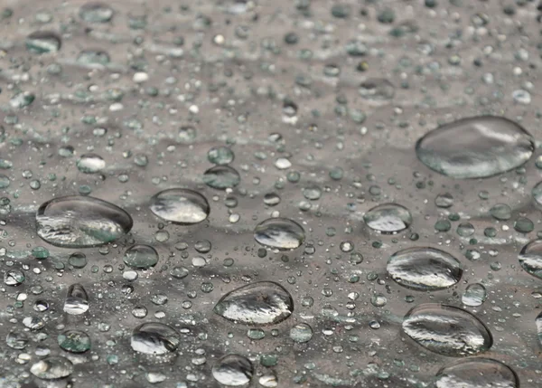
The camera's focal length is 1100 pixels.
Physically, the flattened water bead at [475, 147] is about 1.1 centimeters in length.
